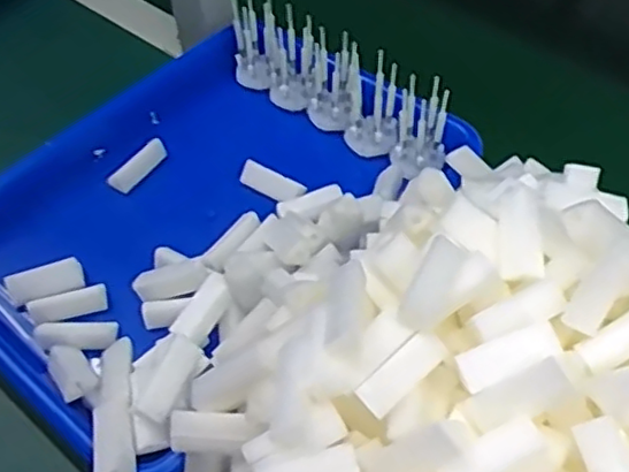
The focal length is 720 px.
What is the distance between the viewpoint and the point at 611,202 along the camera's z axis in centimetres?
40.8

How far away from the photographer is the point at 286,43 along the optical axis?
56.1 cm

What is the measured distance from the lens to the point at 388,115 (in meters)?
0.530

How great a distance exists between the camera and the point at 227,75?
597 mm

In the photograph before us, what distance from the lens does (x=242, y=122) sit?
0.602 metres

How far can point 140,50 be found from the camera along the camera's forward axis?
0.758m

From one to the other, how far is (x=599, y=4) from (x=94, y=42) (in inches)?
40.61

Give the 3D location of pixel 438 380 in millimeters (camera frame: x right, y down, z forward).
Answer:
(60, 70, 350)

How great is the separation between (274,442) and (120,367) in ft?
0.447

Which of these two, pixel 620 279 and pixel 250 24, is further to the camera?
pixel 250 24

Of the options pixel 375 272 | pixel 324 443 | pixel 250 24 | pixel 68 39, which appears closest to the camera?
pixel 324 443

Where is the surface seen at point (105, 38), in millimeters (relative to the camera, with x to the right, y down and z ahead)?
(-219, -206, 757)

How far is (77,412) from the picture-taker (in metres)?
0.406

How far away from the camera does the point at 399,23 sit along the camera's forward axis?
79.4cm

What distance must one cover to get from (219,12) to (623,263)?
48.5 centimetres

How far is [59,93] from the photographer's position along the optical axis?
0.753 meters

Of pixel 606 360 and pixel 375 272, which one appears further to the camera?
pixel 375 272

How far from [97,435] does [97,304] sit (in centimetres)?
9.9

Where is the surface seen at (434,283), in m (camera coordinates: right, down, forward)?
(0.054, 0.022, 0.327)

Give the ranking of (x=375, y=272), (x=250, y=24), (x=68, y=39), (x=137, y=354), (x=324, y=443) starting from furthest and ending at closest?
1. (x=68, y=39)
2. (x=250, y=24)
3. (x=137, y=354)
4. (x=375, y=272)
5. (x=324, y=443)

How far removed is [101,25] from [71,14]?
1.21 inches

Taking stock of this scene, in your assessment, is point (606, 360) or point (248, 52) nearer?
point (606, 360)
